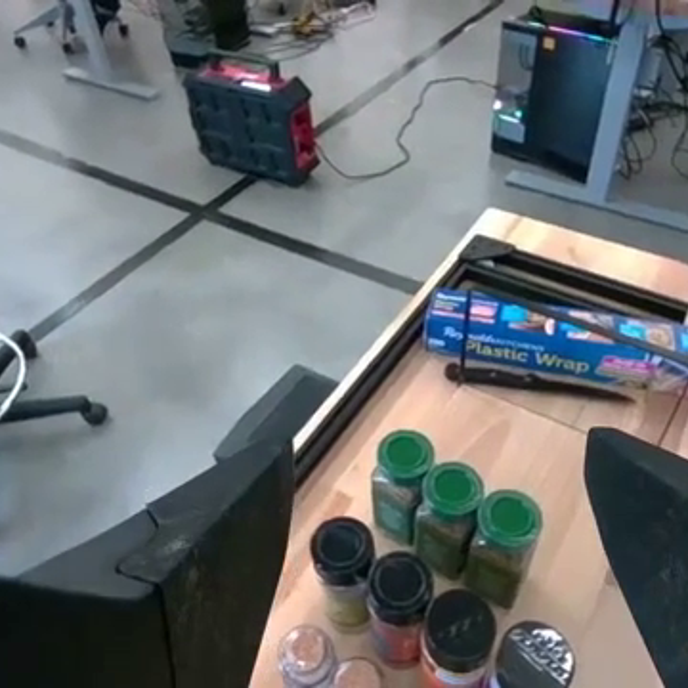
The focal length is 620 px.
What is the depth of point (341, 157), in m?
2.764
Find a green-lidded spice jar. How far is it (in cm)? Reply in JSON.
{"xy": [453, 490], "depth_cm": 45.1}
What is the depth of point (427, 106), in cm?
309.6
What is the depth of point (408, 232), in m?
2.334
